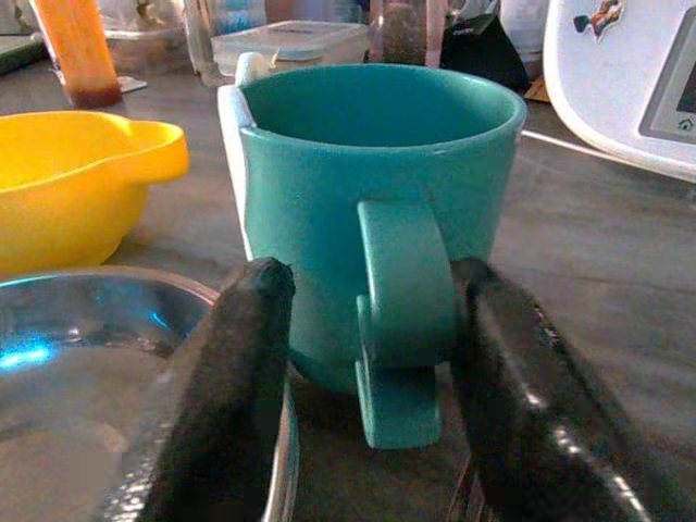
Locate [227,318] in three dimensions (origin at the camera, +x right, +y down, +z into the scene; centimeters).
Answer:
(-1.9, 1.0, 7.1)

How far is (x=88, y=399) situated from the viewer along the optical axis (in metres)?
0.143

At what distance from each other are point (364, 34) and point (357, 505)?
427mm

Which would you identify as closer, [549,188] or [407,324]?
[407,324]

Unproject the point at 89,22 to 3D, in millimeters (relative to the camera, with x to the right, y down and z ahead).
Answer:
(-233, -214, 400)

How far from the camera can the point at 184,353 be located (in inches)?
2.59

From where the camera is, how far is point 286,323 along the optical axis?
87 mm

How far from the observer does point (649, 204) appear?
0.824 feet

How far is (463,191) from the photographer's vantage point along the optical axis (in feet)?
0.345

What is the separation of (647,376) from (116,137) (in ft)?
0.847

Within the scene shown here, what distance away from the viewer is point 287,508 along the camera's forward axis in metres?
0.103

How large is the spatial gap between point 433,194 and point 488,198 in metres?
0.024

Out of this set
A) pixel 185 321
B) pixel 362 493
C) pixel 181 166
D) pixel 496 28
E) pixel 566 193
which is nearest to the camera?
pixel 362 493

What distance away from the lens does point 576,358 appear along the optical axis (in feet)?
0.206

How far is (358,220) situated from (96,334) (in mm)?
115

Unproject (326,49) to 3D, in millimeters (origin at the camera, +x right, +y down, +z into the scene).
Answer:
(-16, -180, 380)

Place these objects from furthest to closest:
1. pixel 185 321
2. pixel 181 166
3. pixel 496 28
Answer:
pixel 496 28, pixel 181 166, pixel 185 321

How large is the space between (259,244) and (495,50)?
0.414m

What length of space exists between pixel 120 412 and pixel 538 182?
0.257m

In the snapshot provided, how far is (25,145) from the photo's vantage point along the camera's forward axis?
230 millimetres

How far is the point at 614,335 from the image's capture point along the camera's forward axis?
170 millimetres

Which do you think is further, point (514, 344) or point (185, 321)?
point (185, 321)

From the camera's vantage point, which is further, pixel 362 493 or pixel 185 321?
pixel 185 321
